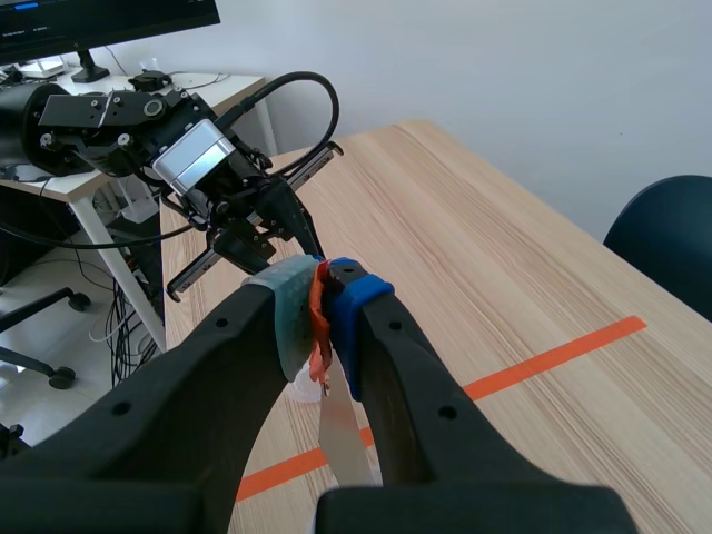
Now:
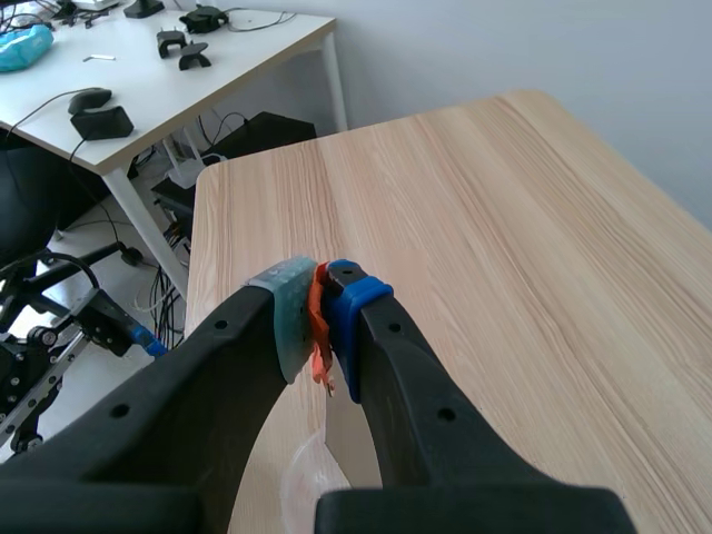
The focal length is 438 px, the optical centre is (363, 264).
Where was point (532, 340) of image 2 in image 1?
[419, 269]
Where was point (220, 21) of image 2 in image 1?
[165, 82]
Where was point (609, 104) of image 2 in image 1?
[481, 129]
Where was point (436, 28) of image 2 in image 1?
[347, 80]
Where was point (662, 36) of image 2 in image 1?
[505, 79]
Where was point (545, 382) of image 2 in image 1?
[428, 291]
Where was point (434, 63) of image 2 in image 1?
[348, 108]
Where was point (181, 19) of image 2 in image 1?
[130, 81]
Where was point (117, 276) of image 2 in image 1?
[65, 322]
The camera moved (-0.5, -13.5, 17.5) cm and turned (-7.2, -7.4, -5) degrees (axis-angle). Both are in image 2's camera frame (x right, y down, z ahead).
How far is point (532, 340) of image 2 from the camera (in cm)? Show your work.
Match in image 1: (419, 269)
Lens distortion: small
Without the rotation = (419, 269) rotated by (7.2, 7.4, 5) degrees = (480, 221)
Parallax in y = 221 - 340 = -119 px
Pixels from centre = 221 - 264 = -43 px
Depth = (focal length * move down - pixels from centre * move ahead) / parallax = (438 * (-13.5) - (-43) * 17.5) / (-119) = (-5913 - (-752.5)) / (-119) = -5160.5 / (-119) = 43.4 cm
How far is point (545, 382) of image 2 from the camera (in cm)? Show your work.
Match in image 1: (428, 291)
Lens distortion: small
Without the rotation = (428, 291) rotated by (7.2, 7.4, 5) degrees = (487, 244)
Parallax in y = 244 - 382 = -138 px
Pixels from centre = 244 - 264 = -20 px
Depth = (focal length * move down - pixels from centre * move ahead) / parallax = (438 * (-13.5) - (-20) * 17.5) / (-138) = (-5913 - (-350)) / (-138) = -5563 / (-138) = 40.3 cm
